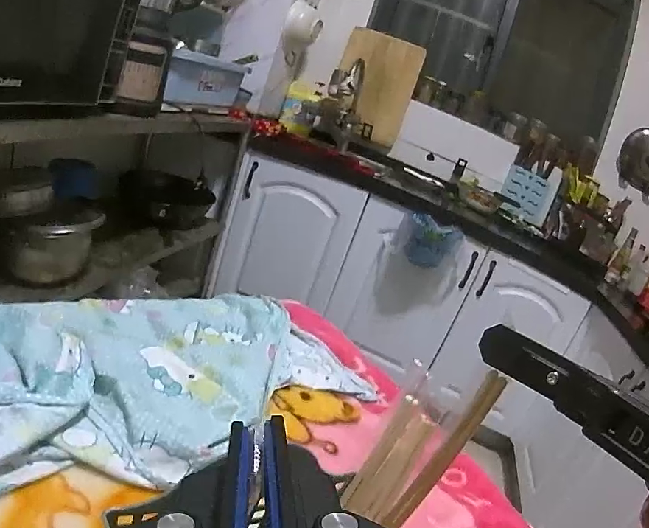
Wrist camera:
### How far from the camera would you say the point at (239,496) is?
~81 mm.

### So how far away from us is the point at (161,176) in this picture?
~1420 mm.

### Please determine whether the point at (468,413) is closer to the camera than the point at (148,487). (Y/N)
Y.

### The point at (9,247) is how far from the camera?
~715 mm.

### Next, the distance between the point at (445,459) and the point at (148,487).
~265 mm.

